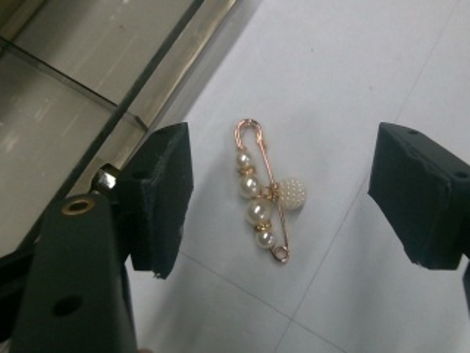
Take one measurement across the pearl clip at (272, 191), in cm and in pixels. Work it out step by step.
Actual span ~ 5.3 cm
Edge pixels: (254, 121), (288, 252)
Apparent span = sqrt((288 - 254)**2 + (252 - 121)**2) = 135 px
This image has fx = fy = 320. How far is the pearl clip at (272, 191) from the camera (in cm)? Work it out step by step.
Depth = focal length * actual span / apparent span = 320 * 5.3 / 135 = 12.6 cm
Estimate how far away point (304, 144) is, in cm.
13.1
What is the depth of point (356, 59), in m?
0.140
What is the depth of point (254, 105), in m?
0.133
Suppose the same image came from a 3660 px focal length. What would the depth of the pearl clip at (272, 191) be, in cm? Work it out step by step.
Depth = focal length * actual span / apparent span = 3660 * 5.3 / 135 = 143.7 cm
